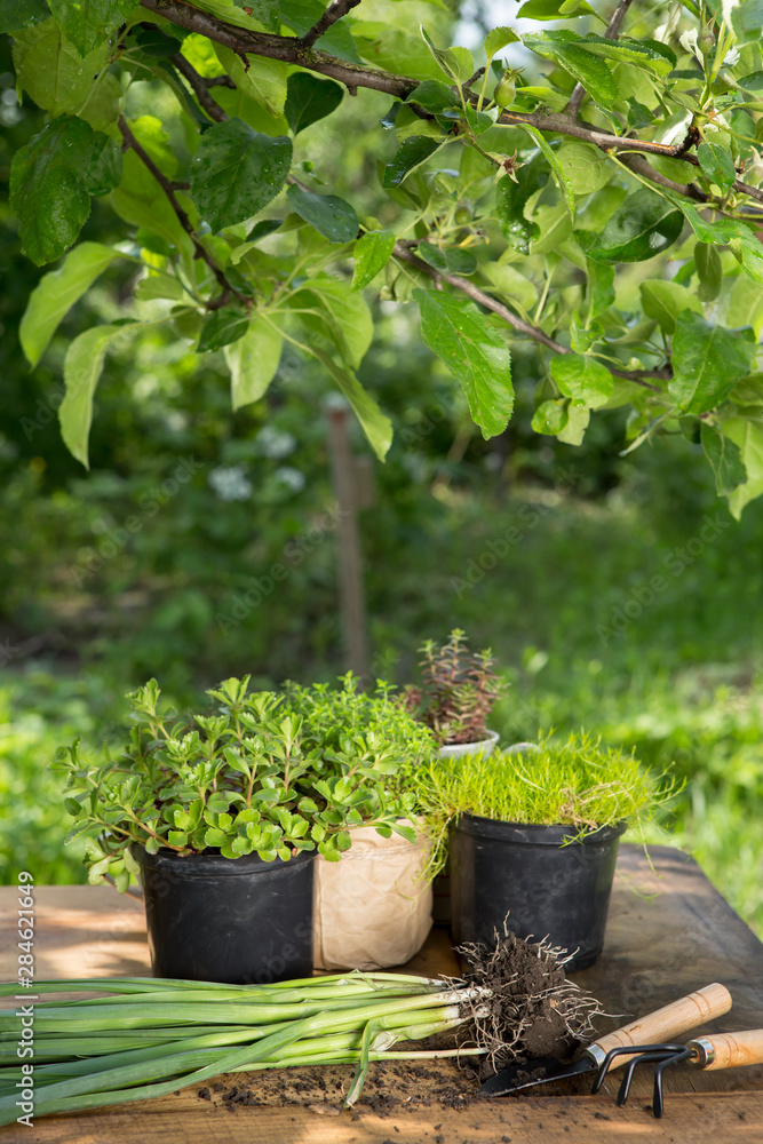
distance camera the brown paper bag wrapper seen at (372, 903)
About 1.167 m.
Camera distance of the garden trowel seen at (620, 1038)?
About 1.029 m.
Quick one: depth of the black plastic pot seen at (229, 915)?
About 1.090 m.
